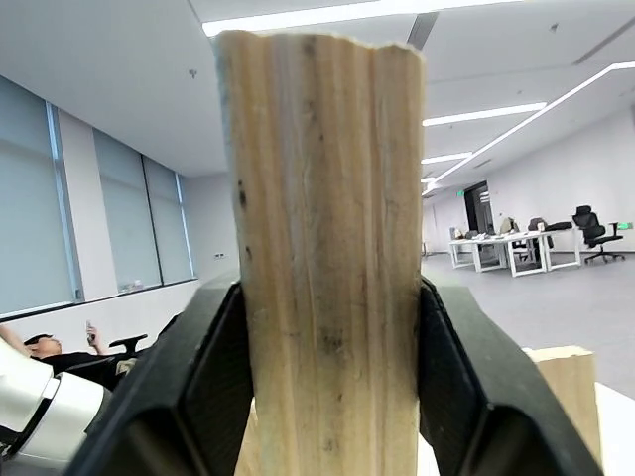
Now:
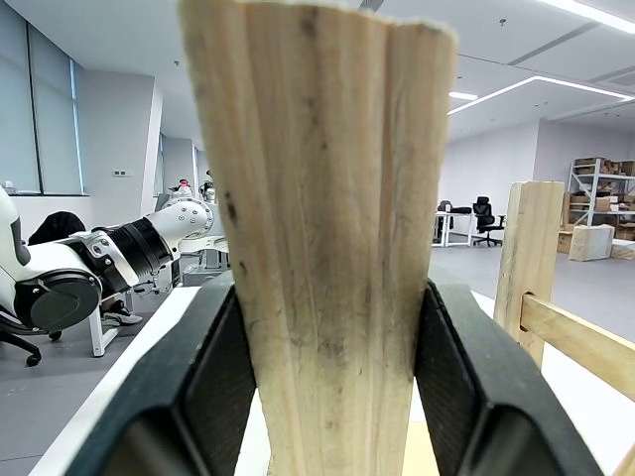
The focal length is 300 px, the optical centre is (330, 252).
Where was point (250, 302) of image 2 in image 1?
on the gripper
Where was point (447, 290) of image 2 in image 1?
on the gripper
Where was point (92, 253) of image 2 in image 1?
hidden
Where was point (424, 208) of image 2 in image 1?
moved
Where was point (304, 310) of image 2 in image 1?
moved
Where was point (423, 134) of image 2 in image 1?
moved
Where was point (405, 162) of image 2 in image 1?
moved
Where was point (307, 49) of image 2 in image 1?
moved
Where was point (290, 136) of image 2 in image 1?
moved
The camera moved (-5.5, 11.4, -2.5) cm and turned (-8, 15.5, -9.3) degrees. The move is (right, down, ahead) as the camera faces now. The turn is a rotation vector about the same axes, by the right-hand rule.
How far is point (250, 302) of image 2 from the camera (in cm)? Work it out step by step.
Match in image 1: it moves with the camera, so can't triangulate
Estimated depth ≈ 7.0 cm
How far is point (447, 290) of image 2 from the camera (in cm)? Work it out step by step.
Match in image 1: it moves with the camera, so can't triangulate
Estimated depth ≈ 7.0 cm
